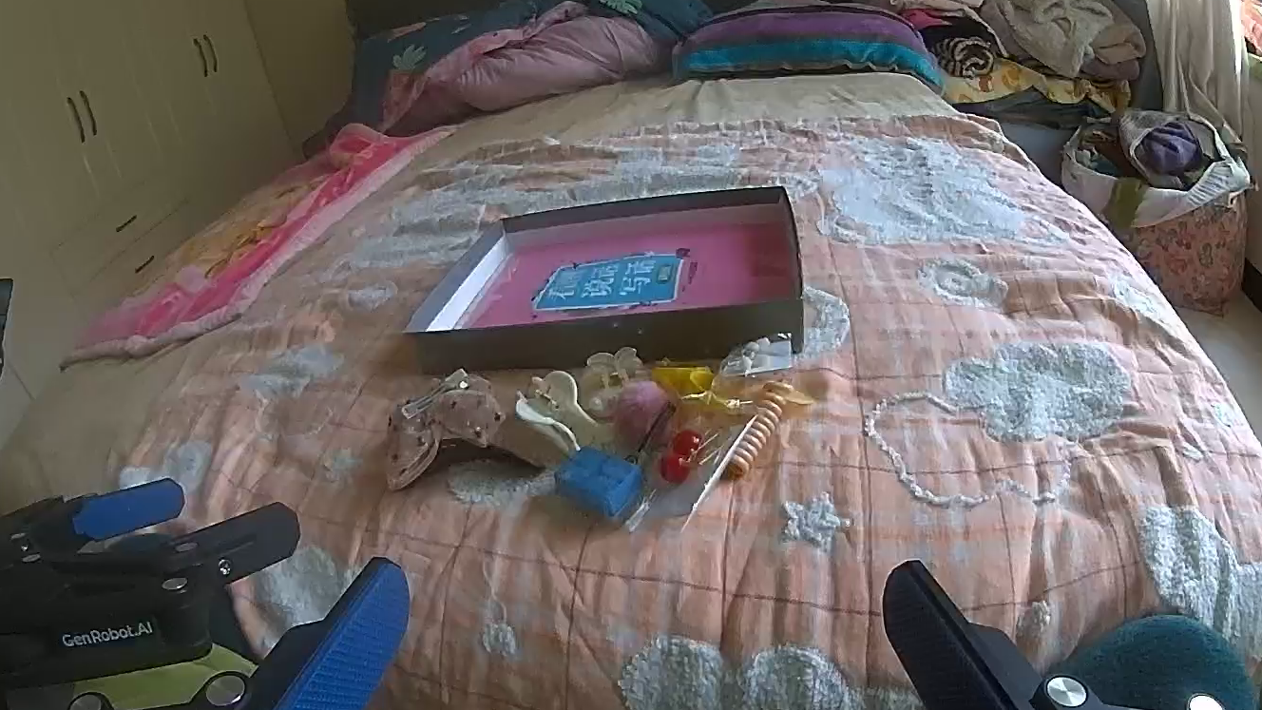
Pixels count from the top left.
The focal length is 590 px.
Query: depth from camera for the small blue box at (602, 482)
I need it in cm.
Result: 31.4 cm
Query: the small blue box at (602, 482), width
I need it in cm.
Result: 3.3 cm
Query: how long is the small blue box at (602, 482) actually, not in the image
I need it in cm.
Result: 4.8 cm
